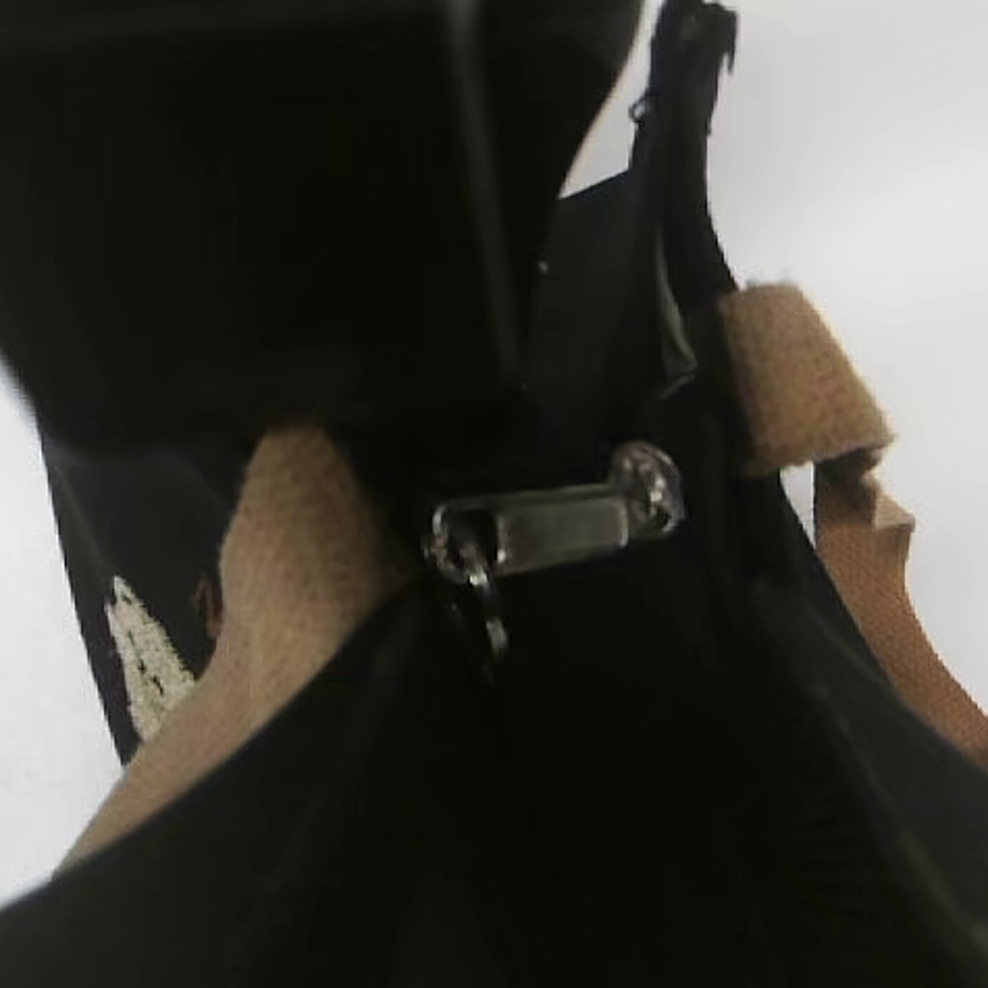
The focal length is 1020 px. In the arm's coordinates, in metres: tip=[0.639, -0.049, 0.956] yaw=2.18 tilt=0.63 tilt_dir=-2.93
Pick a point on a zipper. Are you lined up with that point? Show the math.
Zipper: at (552, 521)
Going straight down, the gripper lands at: (589, 675)
Error right in the picture ~ -0.009 m
Error up in the picture ~ 0.017 m
Picture right, in the arm's axes = (cos(yaw), sin(yaw)) = (cos(2.18), sin(2.18)) = (-0.572, 0.820)
Picture up, in the arm's axes = (-sin(yaw), cos(yaw)) = (-0.820, -0.572)
Move = error right * picture right + error up * picture up = -0.009 * (-0.572, 0.820) + 0.017 * (-0.820, -0.572) = (-0.009, -0.017) m
New position = tip + move = (0.639, -0.049) + (-0.009, -0.017) = (0.630, -0.066) m
Distance to move = sqrt((-0.009)**2 + (-0.017)**2) = 0.019 m
Lined up (within 0.02 m)? 0.019 < 0.02, so yes
